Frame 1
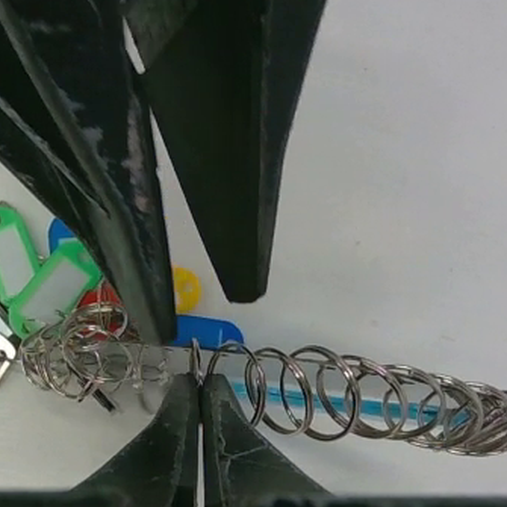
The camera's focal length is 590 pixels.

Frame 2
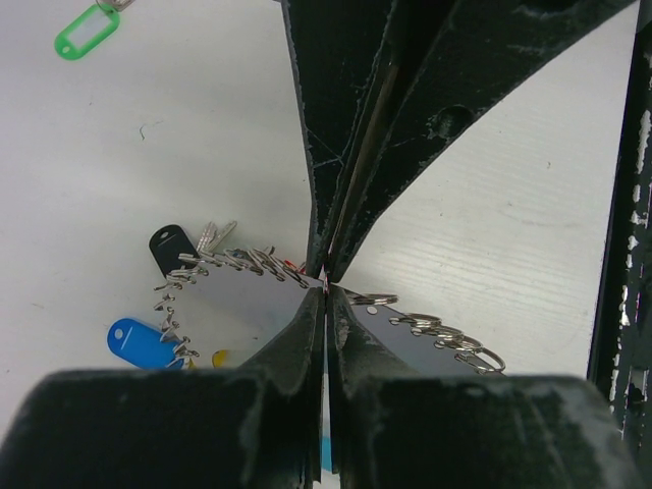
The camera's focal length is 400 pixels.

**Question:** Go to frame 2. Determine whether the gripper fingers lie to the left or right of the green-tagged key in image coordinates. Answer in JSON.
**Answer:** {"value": "right"}

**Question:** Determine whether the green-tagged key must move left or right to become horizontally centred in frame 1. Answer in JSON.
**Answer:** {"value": "right"}

